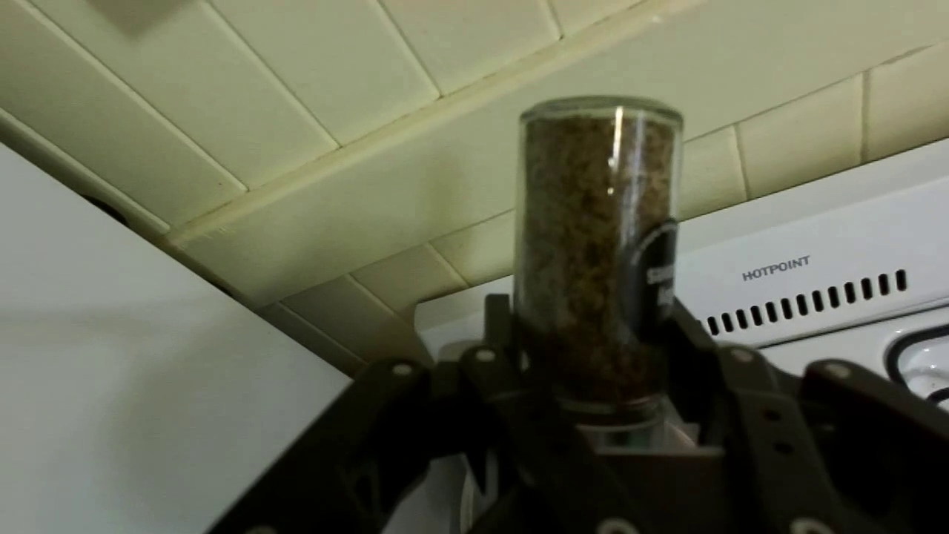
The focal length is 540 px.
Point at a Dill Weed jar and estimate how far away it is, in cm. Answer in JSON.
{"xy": [601, 142], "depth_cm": 12.8}
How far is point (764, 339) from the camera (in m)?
0.437
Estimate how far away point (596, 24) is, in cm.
32.0
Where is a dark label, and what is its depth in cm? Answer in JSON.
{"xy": [647, 277], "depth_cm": 13.4}
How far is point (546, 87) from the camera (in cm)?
33.5
